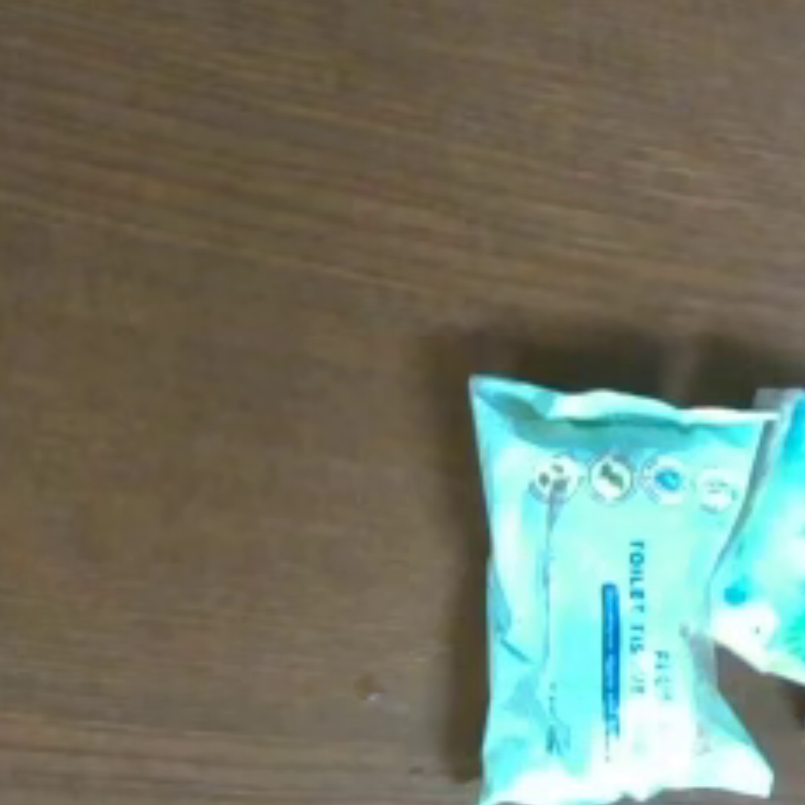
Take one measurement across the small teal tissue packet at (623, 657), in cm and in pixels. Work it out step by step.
True size ≈ 11.0 cm
Edge pixels: (619, 398), (626, 797)
Apparent size = √((626 − 619)² + (797 − 398)²) = 399 px
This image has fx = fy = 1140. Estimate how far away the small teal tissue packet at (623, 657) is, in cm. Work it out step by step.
Distance from the camera = focal length × true size ÷ apparent size = 1140 × 11.0 ÷ 399 = 31.4 cm
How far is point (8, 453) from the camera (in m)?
0.318
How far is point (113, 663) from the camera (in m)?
0.323
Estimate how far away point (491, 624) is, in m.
0.318
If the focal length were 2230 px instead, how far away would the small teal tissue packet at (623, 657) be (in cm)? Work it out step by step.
Distance from the camera = focal length × true size ÷ apparent size = 2230 × 11.0 ÷ 399 = 61.5 cm
